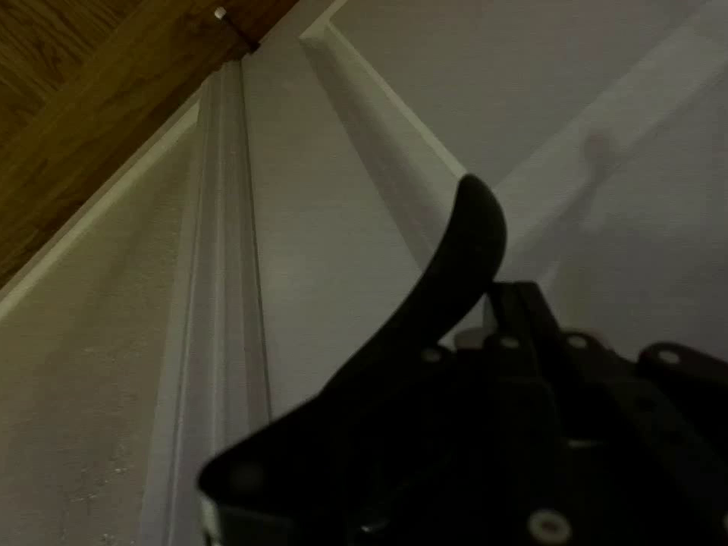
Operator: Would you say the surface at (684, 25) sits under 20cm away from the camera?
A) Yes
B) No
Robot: B)
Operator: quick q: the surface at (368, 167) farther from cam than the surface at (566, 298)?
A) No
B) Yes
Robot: B)
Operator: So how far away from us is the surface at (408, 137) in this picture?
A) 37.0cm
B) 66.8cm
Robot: A)
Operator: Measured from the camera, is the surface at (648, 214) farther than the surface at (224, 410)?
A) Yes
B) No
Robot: B)
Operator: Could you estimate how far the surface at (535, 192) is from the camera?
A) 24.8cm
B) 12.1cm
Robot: A)
